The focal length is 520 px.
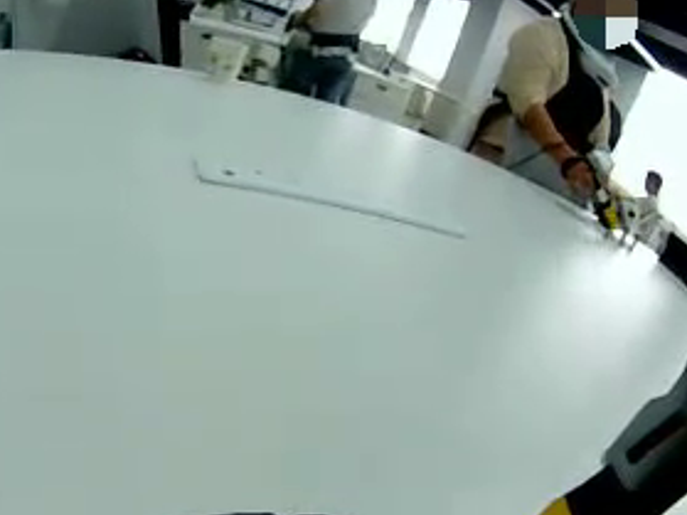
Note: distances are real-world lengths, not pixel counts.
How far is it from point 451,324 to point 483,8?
6.091 m

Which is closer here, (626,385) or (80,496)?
(80,496)

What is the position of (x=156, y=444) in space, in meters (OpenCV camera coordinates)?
(-0.073, 0.072, 0.185)

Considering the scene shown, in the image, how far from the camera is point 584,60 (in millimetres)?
1350

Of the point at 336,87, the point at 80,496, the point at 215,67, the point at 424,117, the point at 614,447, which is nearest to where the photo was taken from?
the point at 80,496

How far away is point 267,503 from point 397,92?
380.0 centimetres

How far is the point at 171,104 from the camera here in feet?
2.204

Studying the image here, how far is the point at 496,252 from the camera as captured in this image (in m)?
0.617

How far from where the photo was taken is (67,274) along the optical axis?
10.16 inches

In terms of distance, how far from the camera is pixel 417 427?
262 mm

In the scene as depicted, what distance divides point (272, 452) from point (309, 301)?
0.134 meters

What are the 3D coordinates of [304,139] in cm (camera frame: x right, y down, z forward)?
(-5.0, -16.9, 73.1)

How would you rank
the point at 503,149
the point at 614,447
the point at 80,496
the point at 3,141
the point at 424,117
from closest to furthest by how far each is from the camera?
the point at 80,496 < the point at 614,447 < the point at 3,141 < the point at 503,149 < the point at 424,117

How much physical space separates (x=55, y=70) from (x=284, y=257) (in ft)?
1.959

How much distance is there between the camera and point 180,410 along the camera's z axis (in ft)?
0.678

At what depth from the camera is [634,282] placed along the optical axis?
96.7cm

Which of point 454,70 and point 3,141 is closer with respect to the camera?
point 3,141

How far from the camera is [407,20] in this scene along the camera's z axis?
239.82 inches

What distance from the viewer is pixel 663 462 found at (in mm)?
155

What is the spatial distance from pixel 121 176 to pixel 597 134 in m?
1.417

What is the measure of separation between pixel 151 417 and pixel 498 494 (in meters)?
0.177

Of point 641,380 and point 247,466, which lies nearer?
point 247,466

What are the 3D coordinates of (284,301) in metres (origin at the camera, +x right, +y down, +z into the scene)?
(-0.036, 0.027, 0.318)
